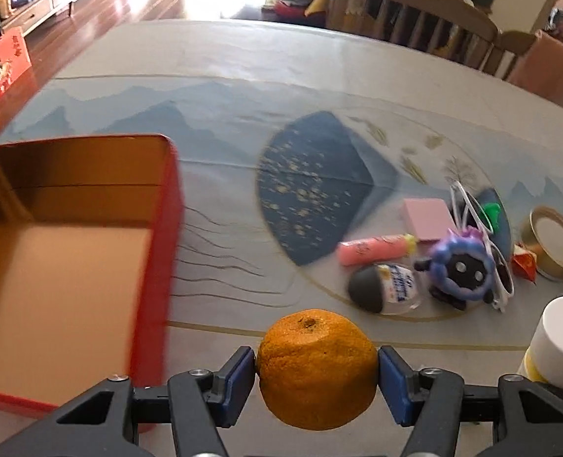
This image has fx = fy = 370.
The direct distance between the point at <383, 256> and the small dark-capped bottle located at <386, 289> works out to 3.1 cm.
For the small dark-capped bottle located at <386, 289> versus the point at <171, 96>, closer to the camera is the small dark-capped bottle located at <386, 289>.
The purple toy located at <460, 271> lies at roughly 22.7 cm from the camera.
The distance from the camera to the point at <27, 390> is 18.7 cm.
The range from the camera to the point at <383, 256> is 26.4 cm.
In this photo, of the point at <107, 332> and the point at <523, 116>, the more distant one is the point at <523, 116>.
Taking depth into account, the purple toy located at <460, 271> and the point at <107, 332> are 24.1 cm apart.
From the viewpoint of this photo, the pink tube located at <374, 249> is 26.1 cm away.
